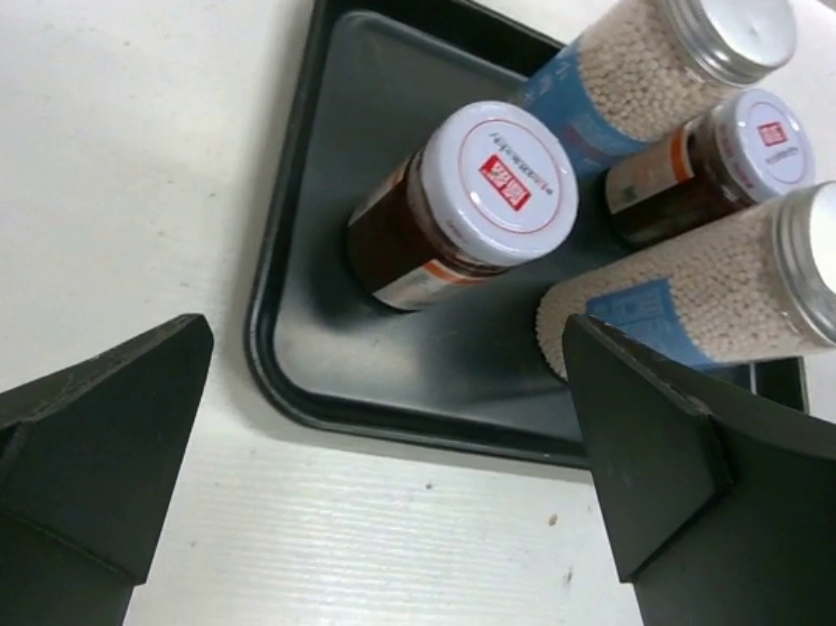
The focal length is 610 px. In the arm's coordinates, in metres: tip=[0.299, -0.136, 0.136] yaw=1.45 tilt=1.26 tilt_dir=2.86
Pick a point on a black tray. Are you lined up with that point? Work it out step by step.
Black tray: pixel (452, 376)
Where the gripper would land if lowered straight down: (273, 384)
Error right in the picture ≈ 0.092 m
Error up in the picture ≈ 0.012 m
Picture right, in the arm's axes = (cos(yaw), sin(yaw)) = (cos(1.45), sin(1.45)) = (0.121, 0.993)
Picture up, in the arm's axes = (-sin(yaw), cos(yaw)) = (-0.993, 0.121)
Move = error right · picture right + error up · picture up = 0.092 · (0.121, 0.993) + 0.012 · (-0.993, 0.121) = (-0.001, 0.093) m
New position = tip + move = (0.299, -0.136) + (-0.001, 0.093) = (0.298, -0.043) m
Distance to move = √((-0.001)² + 0.093²) = 0.093 m
Lined up (within 0.02 m)? 0.093 ≥ 0.02, so no
